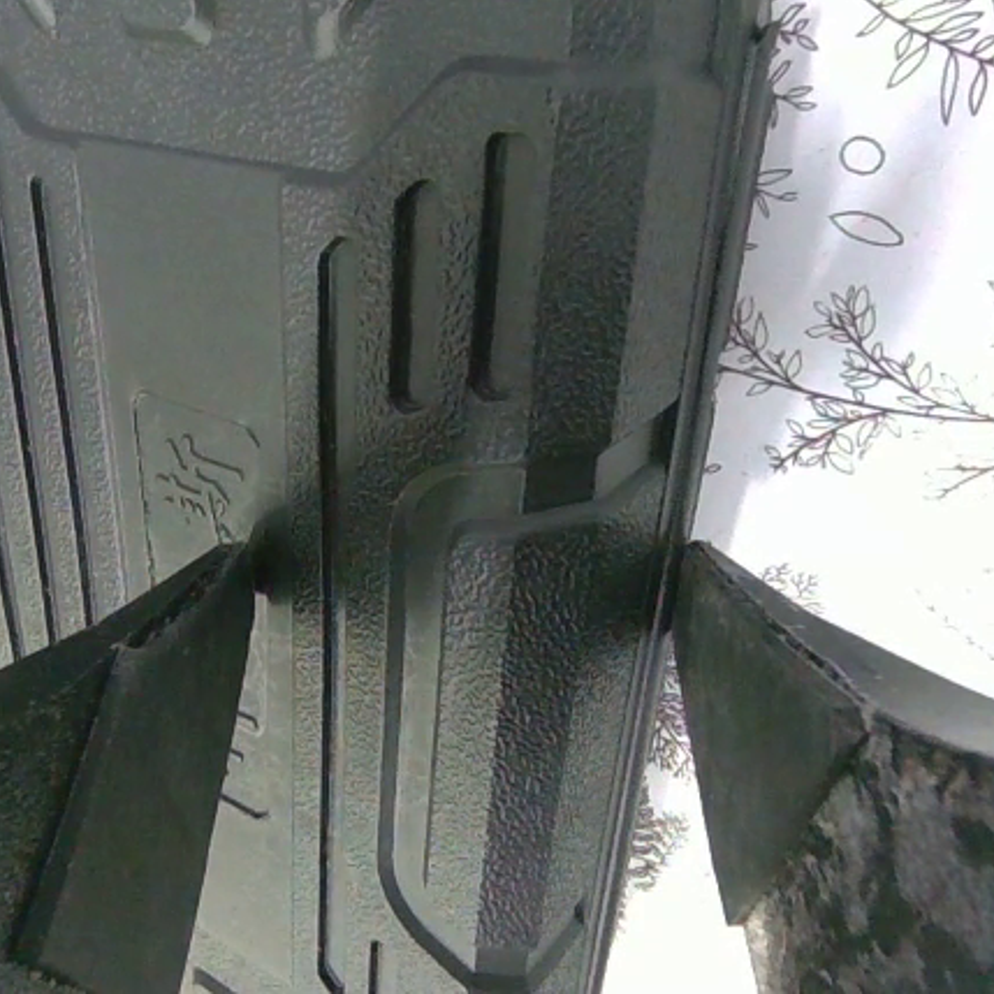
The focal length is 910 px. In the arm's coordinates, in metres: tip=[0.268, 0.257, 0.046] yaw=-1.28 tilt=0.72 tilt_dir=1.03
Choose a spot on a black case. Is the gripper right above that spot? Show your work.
Black case: pixel (332, 195)
Spot straight below the gripper: (463, 561)
Offset right in the image: about -0.007 m
Offset up in the image: about 0.060 m
Image right, in the arm's axes = (cos(yaw), sin(yaw)) = (cos(-1.28), sin(-1.28)) = (0.287, -0.958)
Image up, in the arm's axes = (-sin(yaw), cos(yaw)) = (0.958, 0.287)
Move = offset right * image right + offset up * image up = -0.007 * (0.287, -0.958) + 0.060 * (0.958, 0.287) = (0.055, 0.024) m
Target = tip + move = (0.268, 0.257) + (0.055, 0.024) = (0.323, 0.281) m
Distance to move = sqrt(0.055^2 + 0.024^2) = 0.060 m
Lined up (within 0.02 m)? 0.060 >= 0.02, so no
